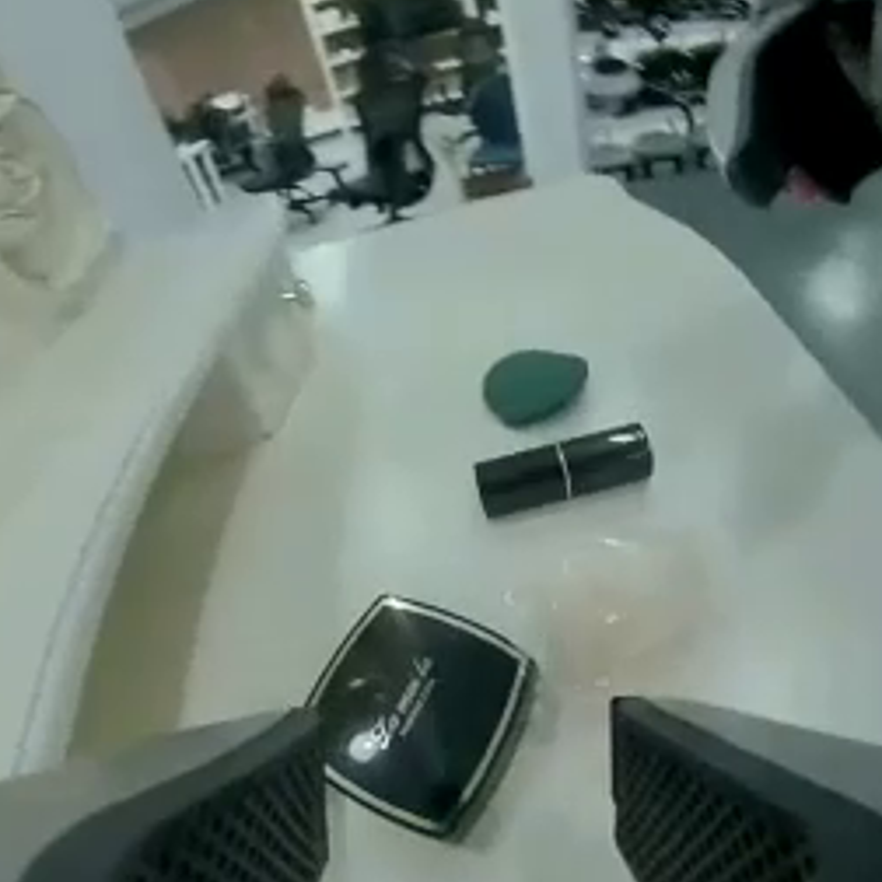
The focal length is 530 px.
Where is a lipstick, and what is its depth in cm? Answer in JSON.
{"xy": [565, 474], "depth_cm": 21.3}
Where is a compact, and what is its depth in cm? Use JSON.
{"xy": [428, 712], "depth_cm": 15.6}
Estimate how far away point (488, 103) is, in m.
2.658
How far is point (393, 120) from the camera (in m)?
2.477
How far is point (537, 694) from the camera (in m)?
0.172
